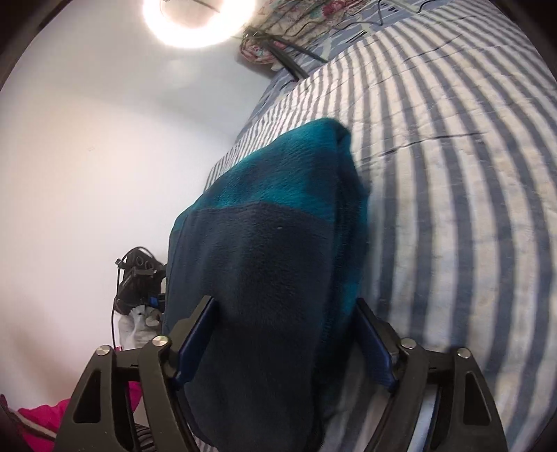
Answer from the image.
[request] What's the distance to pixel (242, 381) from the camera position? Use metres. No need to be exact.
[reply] The depth is 0.09 m.
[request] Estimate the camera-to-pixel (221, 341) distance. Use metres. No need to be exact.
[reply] Maybe 0.10 m.
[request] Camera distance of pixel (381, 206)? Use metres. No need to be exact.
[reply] About 0.12 m from the camera.
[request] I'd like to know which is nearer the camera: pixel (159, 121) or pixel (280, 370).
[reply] Pixel (280, 370).
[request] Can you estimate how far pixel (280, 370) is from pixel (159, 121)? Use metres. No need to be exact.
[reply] It comes to 0.80 m.
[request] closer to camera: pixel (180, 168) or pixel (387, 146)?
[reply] Pixel (387, 146) is nearer.
